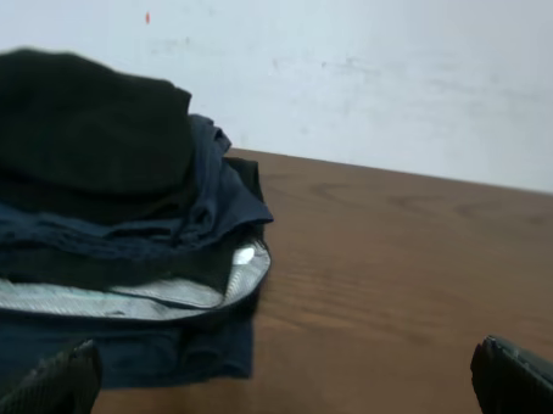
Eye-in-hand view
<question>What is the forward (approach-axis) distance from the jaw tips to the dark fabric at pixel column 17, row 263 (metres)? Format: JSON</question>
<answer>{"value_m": 0.13}</answer>
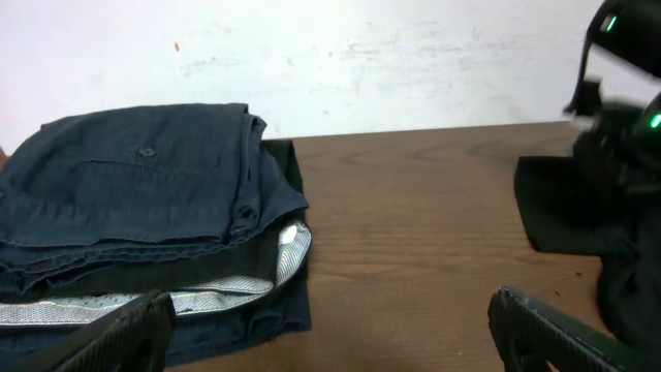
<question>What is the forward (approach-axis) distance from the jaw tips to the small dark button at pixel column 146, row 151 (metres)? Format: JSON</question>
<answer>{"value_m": 0.23}</answer>
